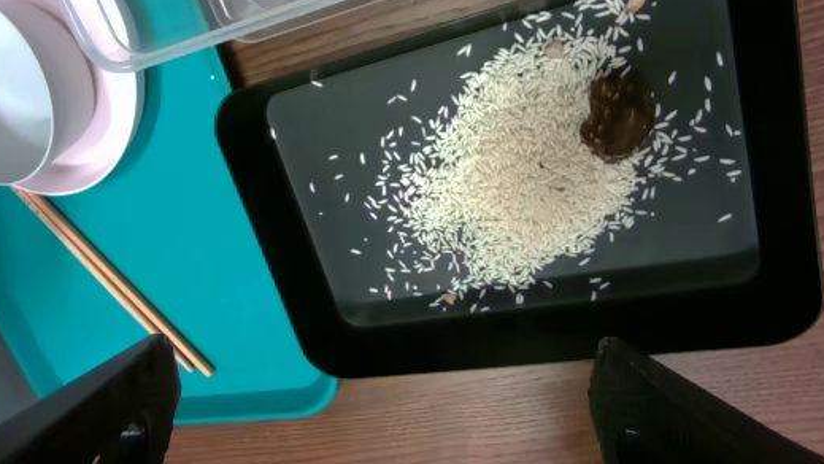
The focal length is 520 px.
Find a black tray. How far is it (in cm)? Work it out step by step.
Location: (715, 288)
Opposite edges: (278, 285), (803, 124)
Size in the image = sqrt((803 - 278)^2 + (285 - 124)^2) = 549 px
Physical size ≈ 27.6 cm
Distance = focal length * physical size / size in the image = 520 * 27.6 / 549 = 26.1 cm
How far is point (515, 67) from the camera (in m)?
0.268
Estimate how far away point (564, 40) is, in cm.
25.8
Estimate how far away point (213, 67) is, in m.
0.311
